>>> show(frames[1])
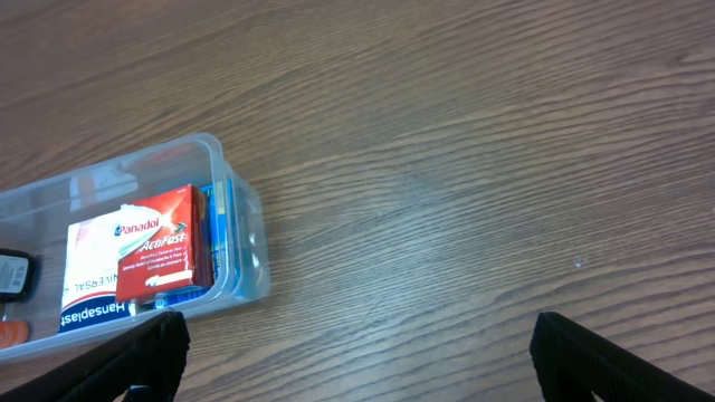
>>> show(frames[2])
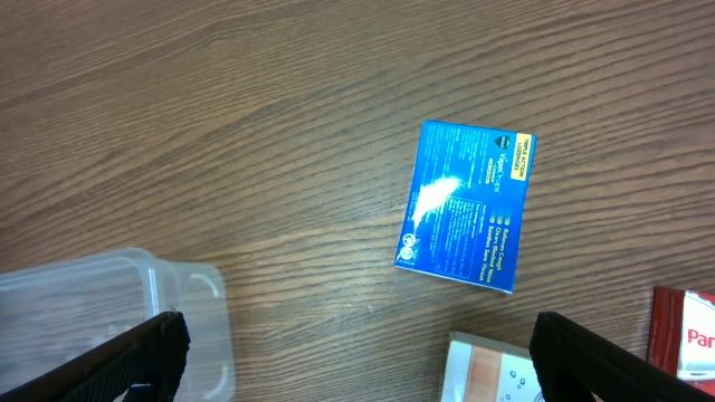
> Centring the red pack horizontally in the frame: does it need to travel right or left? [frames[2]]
left
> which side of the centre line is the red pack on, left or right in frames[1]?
left
